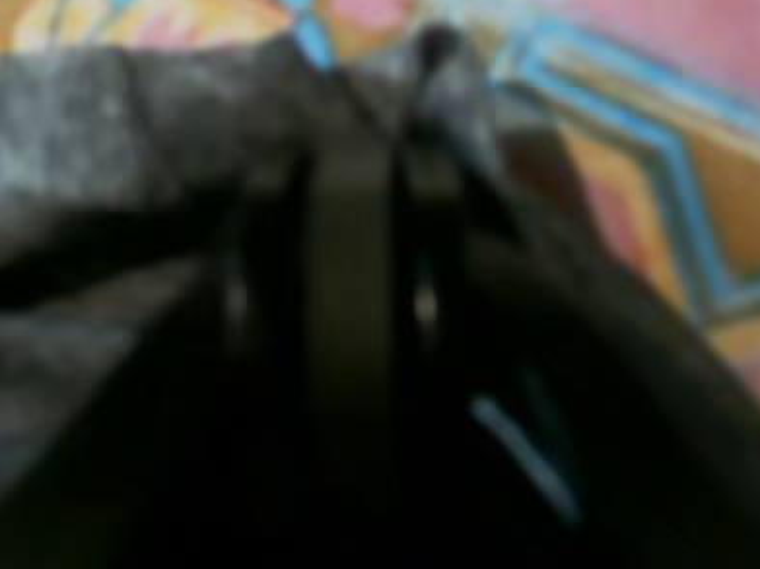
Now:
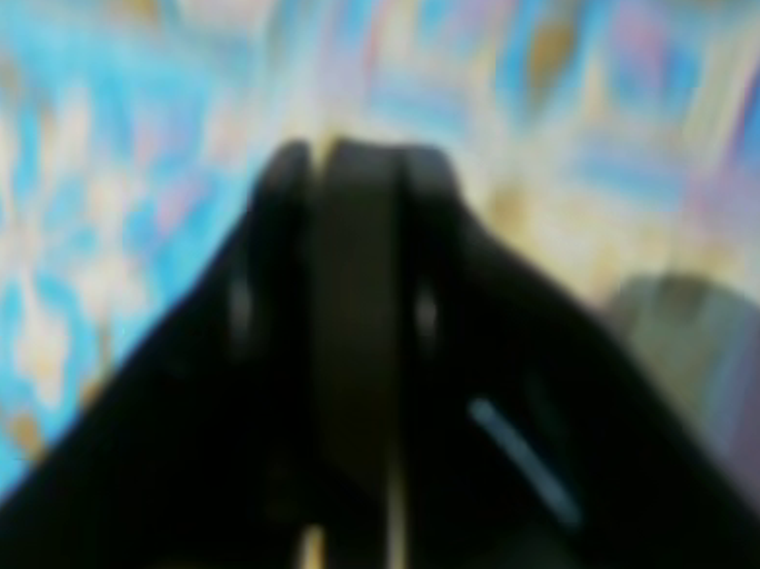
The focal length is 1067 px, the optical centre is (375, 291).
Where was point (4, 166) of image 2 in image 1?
out of view
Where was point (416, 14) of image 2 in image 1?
out of view
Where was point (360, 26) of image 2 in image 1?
out of view
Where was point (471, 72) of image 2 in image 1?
out of view
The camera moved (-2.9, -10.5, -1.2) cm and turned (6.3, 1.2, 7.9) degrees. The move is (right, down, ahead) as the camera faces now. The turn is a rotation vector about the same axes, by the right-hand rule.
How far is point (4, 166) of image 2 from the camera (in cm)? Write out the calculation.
Same point in image 1: out of view, so can't triangulate
Estimated depth ≈ 21.9 cm
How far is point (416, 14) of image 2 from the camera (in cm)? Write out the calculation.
Same point in image 1: out of view, so can't triangulate
Estimated depth ≈ 20.1 cm
